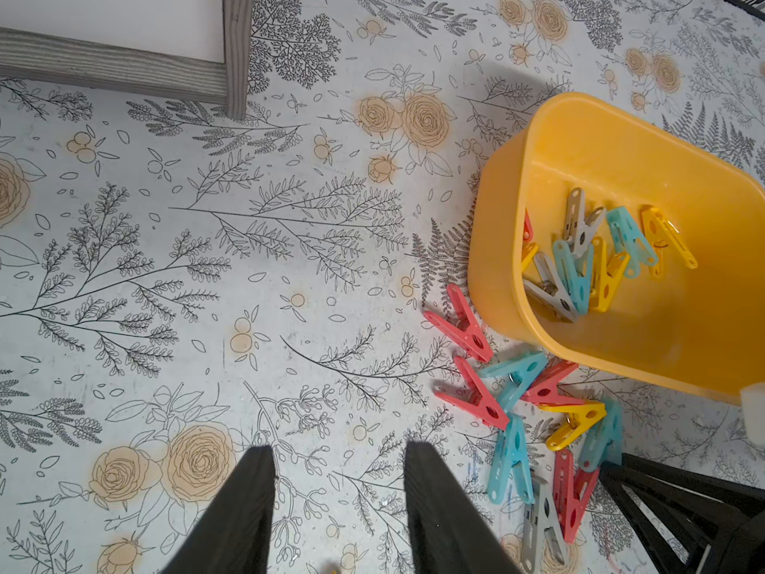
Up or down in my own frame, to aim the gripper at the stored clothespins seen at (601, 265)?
The gripper should go down.

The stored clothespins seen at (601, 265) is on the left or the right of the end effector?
I'd say right.

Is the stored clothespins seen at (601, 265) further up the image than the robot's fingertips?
Yes.

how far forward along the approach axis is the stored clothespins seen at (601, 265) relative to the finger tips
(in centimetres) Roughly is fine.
Something like 18 centimetres.

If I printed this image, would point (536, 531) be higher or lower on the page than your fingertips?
In the image, point (536, 531) appears lower than the fingertips.

